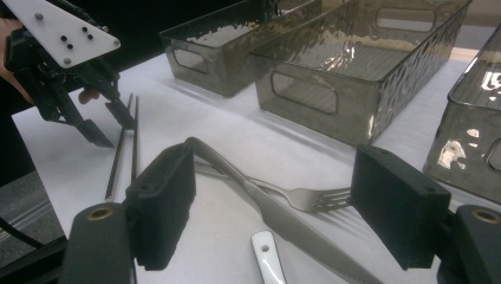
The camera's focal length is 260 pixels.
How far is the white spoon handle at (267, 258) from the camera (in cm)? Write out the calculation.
Actual size: about 1.5 cm
Edges: (258, 261), (278, 255)
Size in pixels = sqrt((278 - 258)^2 + (261 - 255)^2) = 21 px
Distance from the camera = focal length * actual size / size in pixels = 260 * 1.5 / 21 = 18.6 cm
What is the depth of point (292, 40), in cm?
34.3
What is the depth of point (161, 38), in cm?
41.0
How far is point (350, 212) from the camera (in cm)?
20.8
